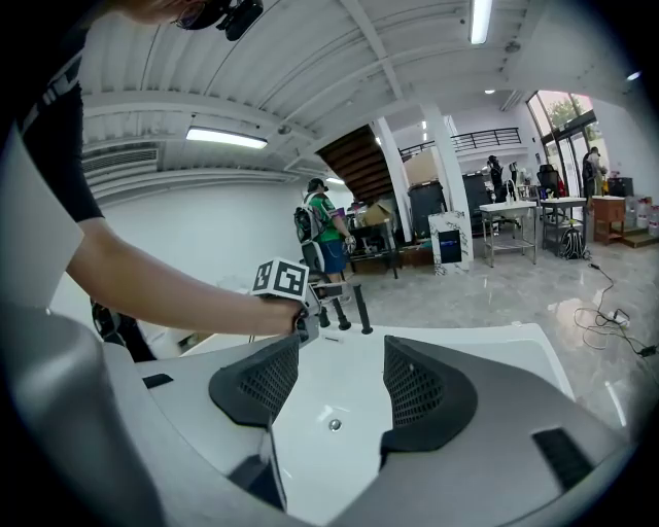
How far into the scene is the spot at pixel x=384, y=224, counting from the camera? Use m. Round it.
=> 2.08
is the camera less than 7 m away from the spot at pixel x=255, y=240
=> yes
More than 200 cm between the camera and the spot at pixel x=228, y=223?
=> yes
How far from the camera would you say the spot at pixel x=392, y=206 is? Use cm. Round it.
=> 304
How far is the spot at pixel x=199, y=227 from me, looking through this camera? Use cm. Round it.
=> 223
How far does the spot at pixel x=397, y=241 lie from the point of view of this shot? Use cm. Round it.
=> 280
